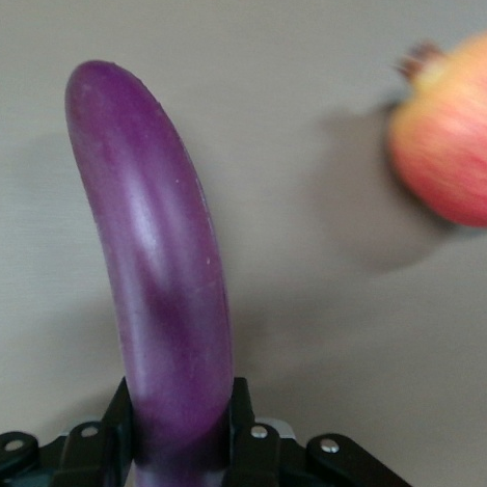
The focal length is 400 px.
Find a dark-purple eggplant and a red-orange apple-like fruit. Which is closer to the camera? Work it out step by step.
Dark-purple eggplant: pixel (155, 254), depth ~ 11.0 cm
Red-orange apple-like fruit: pixel (476, 130), depth ~ 15.0 cm
Depths: 11.0 < 15.0
Closer to the camera: dark-purple eggplant
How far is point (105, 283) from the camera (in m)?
0.182
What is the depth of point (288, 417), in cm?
18.8
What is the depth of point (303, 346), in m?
0.191
